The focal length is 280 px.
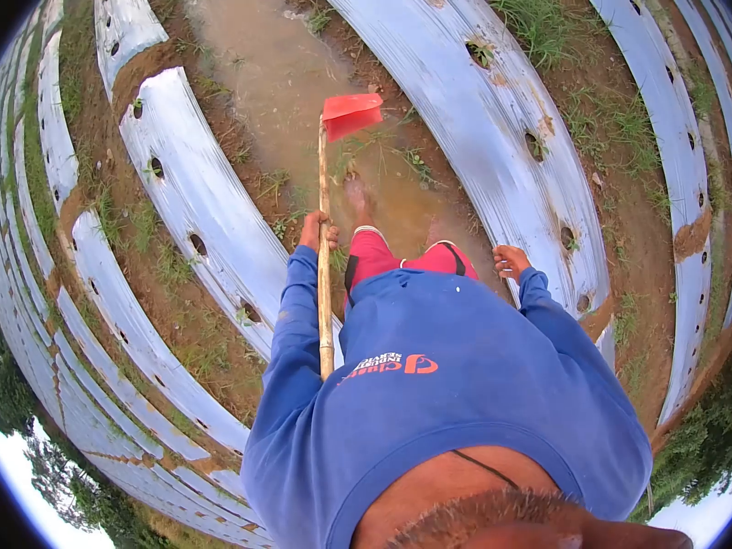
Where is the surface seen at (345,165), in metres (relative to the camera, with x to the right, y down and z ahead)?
(-0.094, -0.469, 1.154)

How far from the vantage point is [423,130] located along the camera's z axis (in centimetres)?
105.7

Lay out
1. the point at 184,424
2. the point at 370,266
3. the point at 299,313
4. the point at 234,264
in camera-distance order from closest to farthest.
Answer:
the point at 299,313 < the point at 370,266 < the point at 234,264 < the point at 184,424

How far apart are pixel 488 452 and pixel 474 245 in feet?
3.963

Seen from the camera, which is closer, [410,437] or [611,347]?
[410,437]

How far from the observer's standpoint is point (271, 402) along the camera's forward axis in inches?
11.68

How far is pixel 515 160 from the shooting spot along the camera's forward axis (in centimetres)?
92.7

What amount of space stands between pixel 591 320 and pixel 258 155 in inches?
78.89

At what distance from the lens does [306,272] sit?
547 millimetres

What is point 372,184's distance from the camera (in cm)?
117.1

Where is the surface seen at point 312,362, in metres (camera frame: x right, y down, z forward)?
(-0.087, 0.143, 0.437)

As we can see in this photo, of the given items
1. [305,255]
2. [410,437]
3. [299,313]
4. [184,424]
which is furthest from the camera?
[184,424]

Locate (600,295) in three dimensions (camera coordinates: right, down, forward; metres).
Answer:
(1.284, 0.129, 1.140)

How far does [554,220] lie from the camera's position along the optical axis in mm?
1016

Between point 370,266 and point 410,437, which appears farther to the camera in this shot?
point 370,266

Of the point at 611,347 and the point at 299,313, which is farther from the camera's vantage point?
the point at 611,347

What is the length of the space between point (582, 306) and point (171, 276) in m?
2.364

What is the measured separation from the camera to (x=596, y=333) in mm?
1250

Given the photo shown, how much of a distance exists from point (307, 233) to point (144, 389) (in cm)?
288.0

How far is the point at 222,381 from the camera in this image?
68.43 inches

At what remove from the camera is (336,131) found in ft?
3.160

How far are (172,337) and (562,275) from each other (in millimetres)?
2437

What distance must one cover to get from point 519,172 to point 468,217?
0.326 meters
